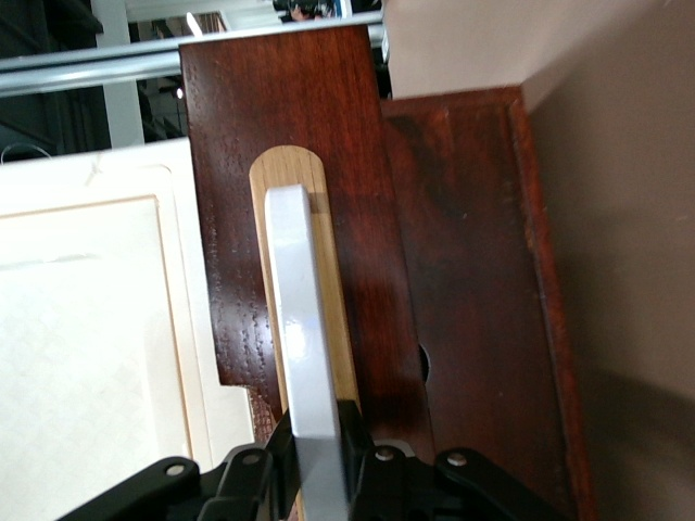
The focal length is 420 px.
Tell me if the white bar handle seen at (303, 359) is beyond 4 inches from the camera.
yes
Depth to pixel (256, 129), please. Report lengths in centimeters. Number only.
16.8
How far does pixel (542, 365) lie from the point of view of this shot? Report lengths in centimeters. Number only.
26.8
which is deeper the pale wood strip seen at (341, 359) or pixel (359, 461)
pale wood strip seen at (341, 359)
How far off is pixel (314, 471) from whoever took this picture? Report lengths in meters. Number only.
0.136
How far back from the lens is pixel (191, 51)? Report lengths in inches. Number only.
6.6
